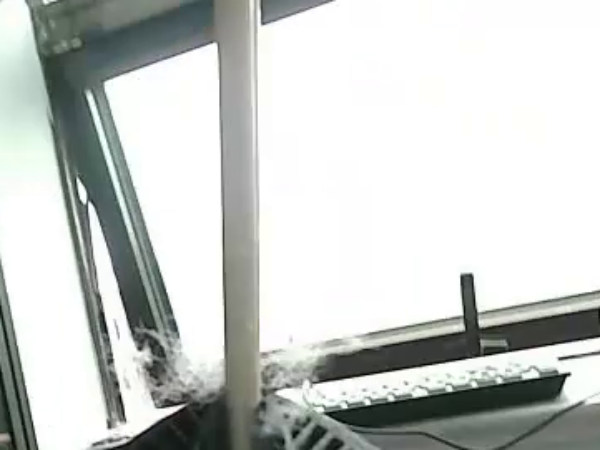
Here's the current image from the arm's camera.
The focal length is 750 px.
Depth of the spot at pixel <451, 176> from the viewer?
It's about 100.0 cm away.
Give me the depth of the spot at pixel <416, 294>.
The camera is 101.9 cm from the spot at pixel <416, 294>.
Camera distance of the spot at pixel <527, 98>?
I'd say 98.6 cm.
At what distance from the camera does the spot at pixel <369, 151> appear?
Close to 101.6 cm.
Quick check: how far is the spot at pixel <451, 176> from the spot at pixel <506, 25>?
Roughly 19.7 cm.
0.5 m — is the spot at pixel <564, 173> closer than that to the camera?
Nope.
